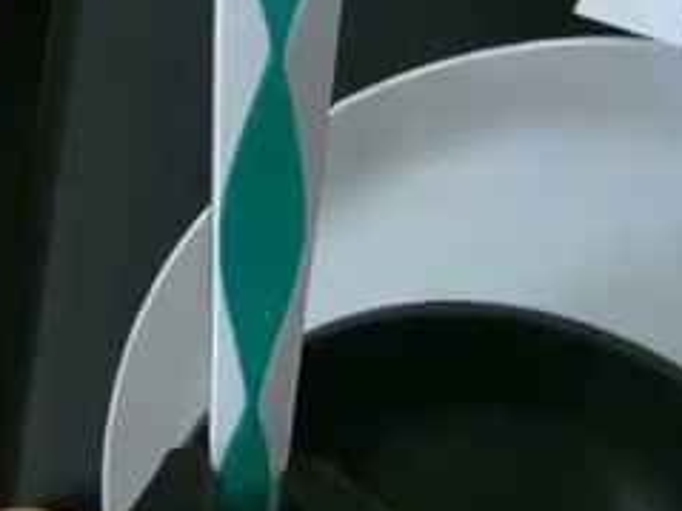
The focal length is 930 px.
> quick check: the black bowl located at (580, 495) or the green-and-white striped straw located at (258, 209) closer to cam?
A) the black bowl B) the green-and-white striped straw
B)
> How much distance separates the camera from the point at (389, 326)?
A) 39.5 cm B) 21.7 cm C) 11.9 cm
B)
> depth of the point at (438, 501)
A) 27.1 cm B) 13.8 cm
A)
> How far from the camera would you say the point at (435, 55) is?
A) 27.7 cm B) 5.0 cm C) 15.7 cm D) 8.9 cm
A)
> What is the distance between the camera and the point at (175, 84)?
A) 3.3 cm B) 30.1 cm C) 14.4 cm D) 6.9 cm
B)
> distance from camera to the point at (135, 438)?
A) 210.5 cm B) 107.5 cm C) 54.9 cm D) 28.0 cm
D)
> Does the gap between the lens and the point at (360, 32) exceed 40 cm?
A) Yes B) No
B)
> Is the point at (386, 144) more than 20 cm from where the picture was taken?
A) Yes B) No
A)
